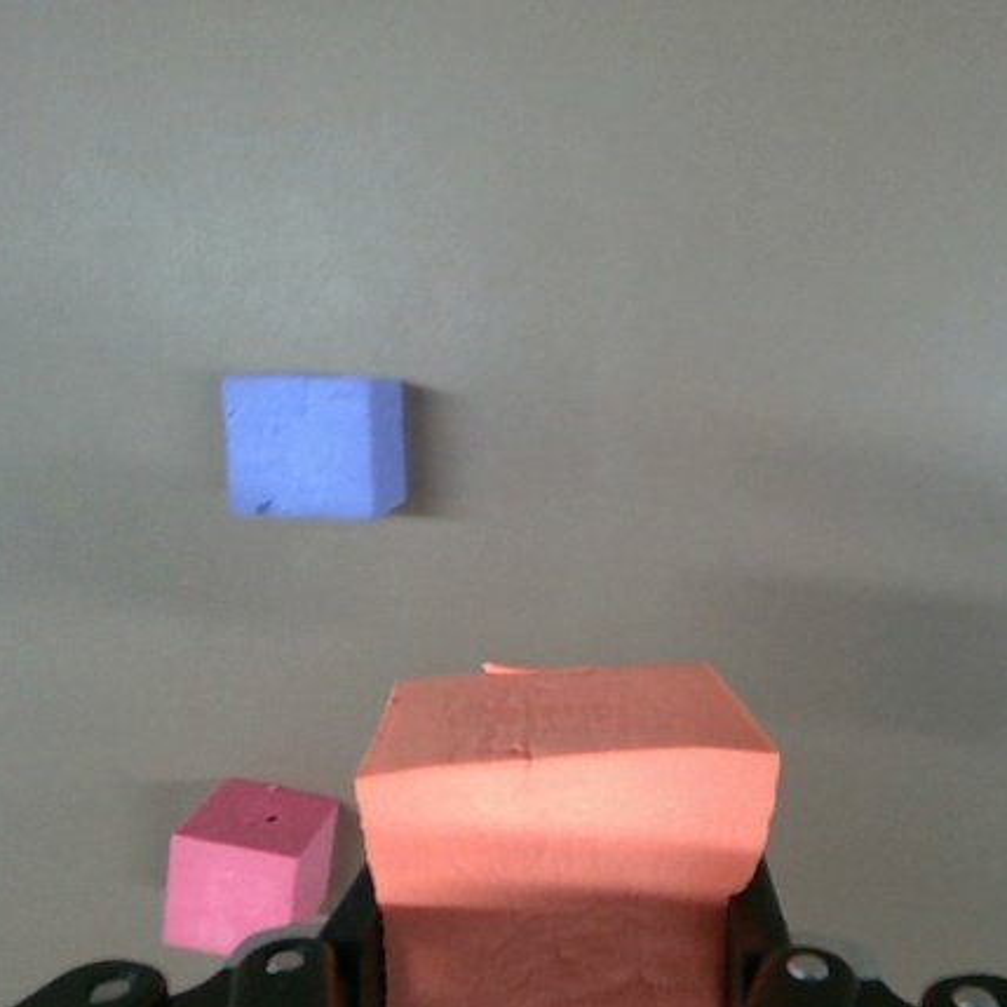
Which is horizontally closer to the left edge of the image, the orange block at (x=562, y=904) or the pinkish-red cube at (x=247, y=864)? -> the pinkish-red cube
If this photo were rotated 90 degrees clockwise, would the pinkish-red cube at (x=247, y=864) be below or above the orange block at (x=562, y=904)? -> above
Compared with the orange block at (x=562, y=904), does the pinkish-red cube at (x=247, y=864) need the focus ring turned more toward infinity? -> yes
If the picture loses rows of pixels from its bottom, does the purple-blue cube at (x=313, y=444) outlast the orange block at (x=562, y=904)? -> yes
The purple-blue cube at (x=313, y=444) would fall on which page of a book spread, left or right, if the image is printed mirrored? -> right
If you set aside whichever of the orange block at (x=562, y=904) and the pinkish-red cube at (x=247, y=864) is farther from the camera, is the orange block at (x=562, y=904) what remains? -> yes
